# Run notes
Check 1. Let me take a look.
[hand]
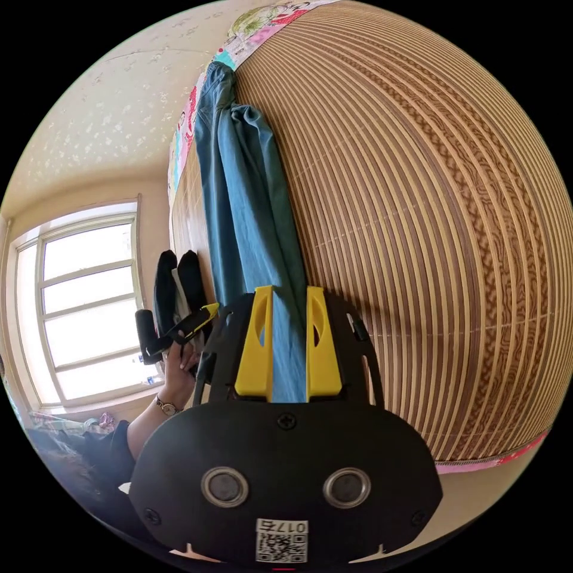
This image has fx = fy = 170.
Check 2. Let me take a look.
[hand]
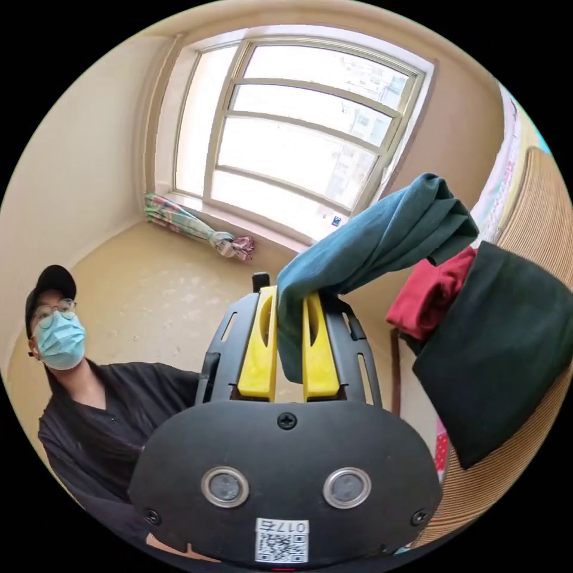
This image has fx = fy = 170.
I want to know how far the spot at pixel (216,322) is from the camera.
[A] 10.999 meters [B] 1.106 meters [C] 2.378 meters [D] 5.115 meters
[B]
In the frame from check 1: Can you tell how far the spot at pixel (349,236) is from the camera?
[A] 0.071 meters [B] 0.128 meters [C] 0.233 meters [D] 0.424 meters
[B]
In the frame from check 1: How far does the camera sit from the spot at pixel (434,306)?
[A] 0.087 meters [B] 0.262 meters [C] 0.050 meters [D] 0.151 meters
[A]
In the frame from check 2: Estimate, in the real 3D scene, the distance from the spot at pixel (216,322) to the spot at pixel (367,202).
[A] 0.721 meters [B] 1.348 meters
[B]
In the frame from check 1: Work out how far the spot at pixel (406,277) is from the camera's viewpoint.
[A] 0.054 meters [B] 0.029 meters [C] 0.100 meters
[C]
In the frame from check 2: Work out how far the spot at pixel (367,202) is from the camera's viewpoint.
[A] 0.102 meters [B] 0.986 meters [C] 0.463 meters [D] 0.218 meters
[B]
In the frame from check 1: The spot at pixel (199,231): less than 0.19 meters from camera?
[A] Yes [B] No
[B]
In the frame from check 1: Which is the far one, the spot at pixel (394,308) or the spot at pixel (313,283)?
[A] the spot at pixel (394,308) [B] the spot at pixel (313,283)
[B]
